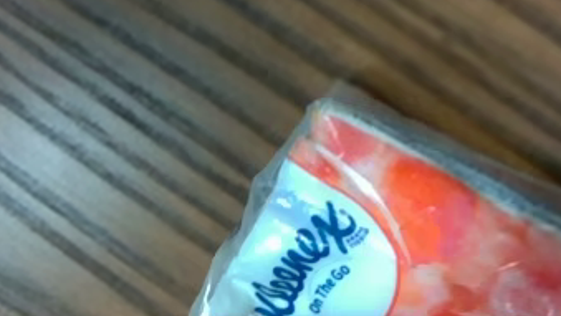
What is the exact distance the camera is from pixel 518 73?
0.322 feet

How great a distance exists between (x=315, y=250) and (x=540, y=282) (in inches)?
1.41

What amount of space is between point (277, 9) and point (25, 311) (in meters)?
0.10

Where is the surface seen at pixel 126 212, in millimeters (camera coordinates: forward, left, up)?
(121, 35, -12)

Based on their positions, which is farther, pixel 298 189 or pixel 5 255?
pixel 5 255

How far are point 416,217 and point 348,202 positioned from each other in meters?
0.01

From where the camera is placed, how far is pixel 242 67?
0.354 ft

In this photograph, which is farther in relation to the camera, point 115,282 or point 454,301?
point 115,282

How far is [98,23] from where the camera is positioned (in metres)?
0.11

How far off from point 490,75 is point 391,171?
0.03m

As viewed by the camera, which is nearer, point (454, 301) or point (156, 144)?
point (454, 301)

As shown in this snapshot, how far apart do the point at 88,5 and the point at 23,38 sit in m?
0.02

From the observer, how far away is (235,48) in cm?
10.7

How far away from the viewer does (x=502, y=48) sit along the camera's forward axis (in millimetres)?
98

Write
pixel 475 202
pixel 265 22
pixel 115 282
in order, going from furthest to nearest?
pixel 115 282 > pixel 265 22 > pixel 475 202

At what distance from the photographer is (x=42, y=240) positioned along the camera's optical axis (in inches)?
5.00

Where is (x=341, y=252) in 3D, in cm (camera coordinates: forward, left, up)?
(8.9, -1.0, -1.6)

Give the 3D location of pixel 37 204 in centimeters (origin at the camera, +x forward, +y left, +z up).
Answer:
(12.5, 5.8, -1.1)

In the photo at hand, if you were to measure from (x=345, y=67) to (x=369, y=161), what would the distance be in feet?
0.08

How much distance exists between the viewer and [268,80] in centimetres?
10.8

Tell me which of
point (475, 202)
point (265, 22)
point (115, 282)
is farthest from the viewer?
point (115, 282)

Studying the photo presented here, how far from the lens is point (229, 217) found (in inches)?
4.55

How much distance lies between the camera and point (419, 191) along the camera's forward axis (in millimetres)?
85
